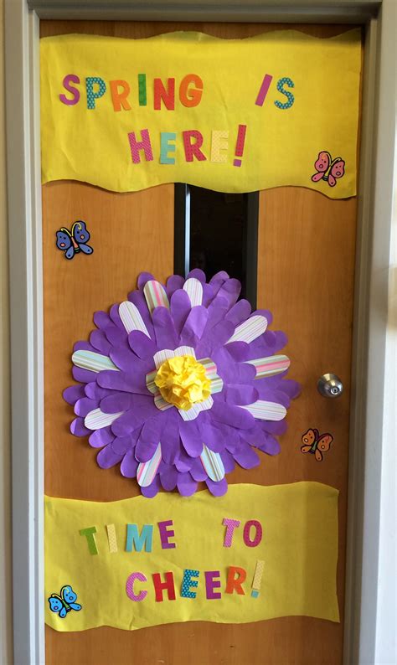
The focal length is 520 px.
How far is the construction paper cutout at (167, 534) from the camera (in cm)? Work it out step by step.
Edges: (165, 520), (169, 549)
Real size ≈ 6.6 cm
Apparent size = √((169 − 165)² + (549 − 520)²) = 29 px
Depth = focal length × real size / apparent size = 520 × 6.6 / 29 = 118.3 cm
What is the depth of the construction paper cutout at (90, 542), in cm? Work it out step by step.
Edges: (87, 527), (92, 555)
Real size ≈ 6.5 cm
Apparent size = √((92 − 87)² + (555 − 527)²) = 28 px
Depth = focal length × real size / apparent size = 520 × 6.5 / 28 = 120.7 cm
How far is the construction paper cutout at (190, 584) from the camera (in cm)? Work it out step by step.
Edges: (192, 569), (187, 598)
Real size ≈ 6.9 cm
Apparent size = √((192 − 187)² + (598 − 569)²) = 29 px
Depth = focal length × real size / apparent size = 520 × 6.9 / 29 = 123.7 cm
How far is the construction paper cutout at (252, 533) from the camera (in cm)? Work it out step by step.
Edges: (252, 519), (252, 547)
Real size ≈ 6.4 cm
Apparent size = 547 − 519 = 28 px
Depth = focal length × real size / apparent size = 520 × 6.4 / 28 = 118.9 cm
